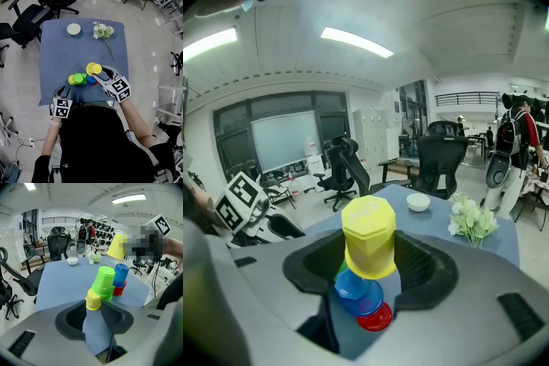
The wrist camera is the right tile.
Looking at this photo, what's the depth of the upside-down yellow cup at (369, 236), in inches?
3.2 in.
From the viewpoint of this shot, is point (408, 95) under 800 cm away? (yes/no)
Yes.
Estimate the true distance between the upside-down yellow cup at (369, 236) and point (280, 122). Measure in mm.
3340 mm.
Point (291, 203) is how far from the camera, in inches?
79.1 in.
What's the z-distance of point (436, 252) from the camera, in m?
0.049 m.
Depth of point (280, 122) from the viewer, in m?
2.096 m.
